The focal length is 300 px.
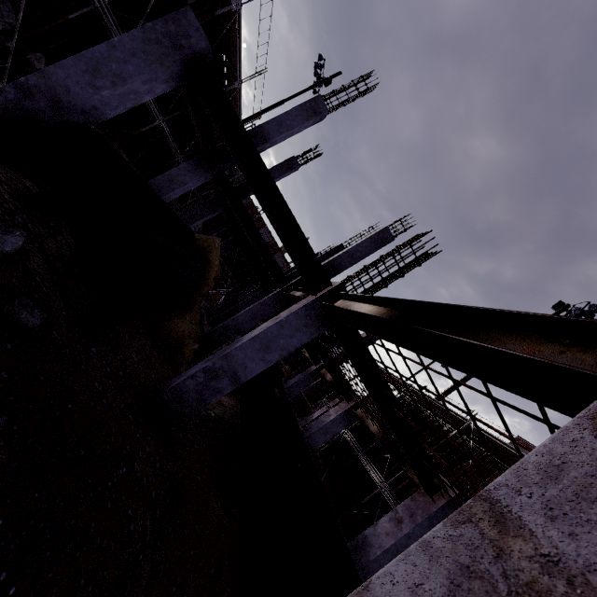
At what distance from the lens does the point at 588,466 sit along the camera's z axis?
2.71 feet

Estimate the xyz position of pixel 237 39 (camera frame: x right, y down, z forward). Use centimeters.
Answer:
(-228, -965, 1112)

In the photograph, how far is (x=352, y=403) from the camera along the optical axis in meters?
11.1

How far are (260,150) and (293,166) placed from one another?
5171mm

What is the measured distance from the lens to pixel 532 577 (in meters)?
0.69

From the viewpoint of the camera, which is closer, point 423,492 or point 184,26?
point 184,26

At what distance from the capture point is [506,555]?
75 centimetres

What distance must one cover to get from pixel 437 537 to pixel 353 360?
485cm

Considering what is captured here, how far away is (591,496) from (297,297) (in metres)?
7.05

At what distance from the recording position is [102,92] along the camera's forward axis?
14.8 ft

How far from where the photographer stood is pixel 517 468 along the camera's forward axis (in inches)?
36.2

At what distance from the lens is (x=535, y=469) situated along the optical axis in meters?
0.89

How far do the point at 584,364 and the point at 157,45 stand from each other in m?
6.38

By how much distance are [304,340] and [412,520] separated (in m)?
4.45

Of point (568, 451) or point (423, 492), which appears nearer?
point (568, 451)

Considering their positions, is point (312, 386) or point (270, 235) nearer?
point (312, 386)

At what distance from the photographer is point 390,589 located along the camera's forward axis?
2.66 feet

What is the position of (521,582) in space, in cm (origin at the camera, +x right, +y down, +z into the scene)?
(51, 65, 69)

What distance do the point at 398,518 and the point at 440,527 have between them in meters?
6.91

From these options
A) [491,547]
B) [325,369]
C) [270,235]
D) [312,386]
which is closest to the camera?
[491,547]

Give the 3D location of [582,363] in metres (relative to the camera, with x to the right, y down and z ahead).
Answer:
(1.41, 0.32, 1.48)

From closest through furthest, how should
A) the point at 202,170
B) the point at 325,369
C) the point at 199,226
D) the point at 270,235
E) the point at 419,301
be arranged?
the point at 419,301 < the point at 202,170 < the point at 325,369 < the point at 199,226 < the point at 270,235

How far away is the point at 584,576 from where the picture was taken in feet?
2.12
